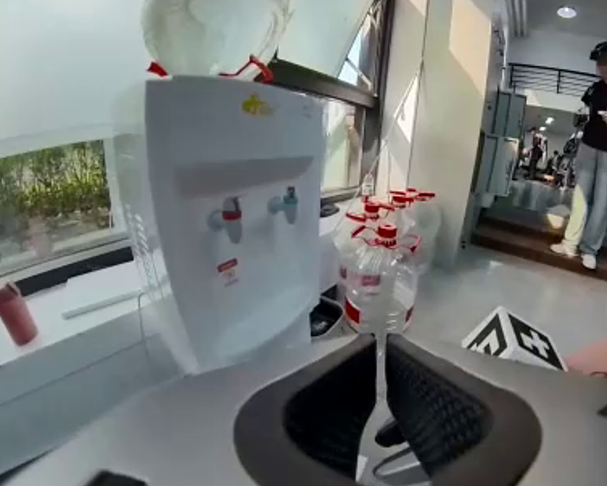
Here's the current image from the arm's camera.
Any idea how far pixel (x=475, y=79) is from pixel (x=303, y=277)?
Options: 8.6 ft | 4.7 ft | 2.5 ft
-> 4.7 ft
Any idea how far pixel (x=551, y=105) is from pixel (x=578, y=50)?
Options: 6.0 ft | 1.4 ft | 12.4 ft | 2.9 ft
-> 6.0 ft
Any idea how far pixel (x=417, y=60) is from pixel (x=456, y=267)?
Options: 1.3 ft | 2.5 ft | 4.7 ft | 9.0 ft
-> 4.7 ft
What's the range from the camera to pixel (x=303, y=277)?
Options: 0.9 ft | 1.8 ft
-> 1.8 ft
